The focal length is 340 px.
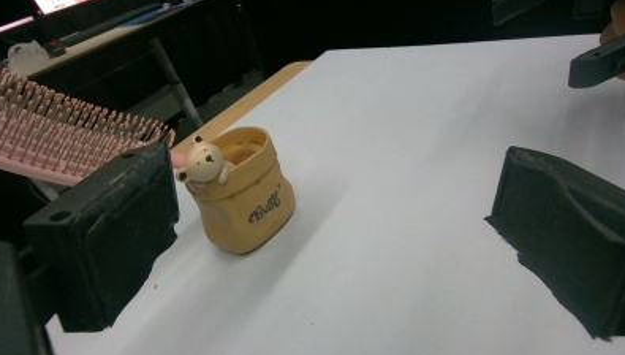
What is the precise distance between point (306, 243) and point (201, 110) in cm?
226.0

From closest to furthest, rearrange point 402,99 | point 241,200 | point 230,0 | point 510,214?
point 510,214 → point 241,200 → point 402,99 → point 230,0

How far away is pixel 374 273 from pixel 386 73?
1.135 feet

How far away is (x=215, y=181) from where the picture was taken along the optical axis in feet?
0.80

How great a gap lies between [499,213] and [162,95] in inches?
74.30

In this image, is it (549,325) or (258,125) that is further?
(258,125)

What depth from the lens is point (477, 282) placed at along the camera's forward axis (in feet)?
0.71

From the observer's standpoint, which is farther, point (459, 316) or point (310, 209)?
point (310, 209)

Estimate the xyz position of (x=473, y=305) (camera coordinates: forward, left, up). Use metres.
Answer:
(0.206, -0.096, -0.076)

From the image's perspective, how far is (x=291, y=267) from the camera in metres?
0.27

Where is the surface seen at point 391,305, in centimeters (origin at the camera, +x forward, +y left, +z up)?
(22.0, -5.0, -8.1)

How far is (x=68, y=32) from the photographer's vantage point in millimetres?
1384

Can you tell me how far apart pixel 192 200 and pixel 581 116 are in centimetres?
39.3

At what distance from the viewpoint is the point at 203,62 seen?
7.616ft

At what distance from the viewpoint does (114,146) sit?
22.0 cm

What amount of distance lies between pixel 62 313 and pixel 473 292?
213 millimetres

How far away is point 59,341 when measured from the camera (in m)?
0.27

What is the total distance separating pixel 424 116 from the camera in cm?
38.5

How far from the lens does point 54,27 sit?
134.7 centimetres

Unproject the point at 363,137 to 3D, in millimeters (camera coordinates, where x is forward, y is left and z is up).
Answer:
(384, -56, 45)

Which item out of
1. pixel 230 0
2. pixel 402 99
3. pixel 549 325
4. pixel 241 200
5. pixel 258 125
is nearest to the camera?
pixel 549 325

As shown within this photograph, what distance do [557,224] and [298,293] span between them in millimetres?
198
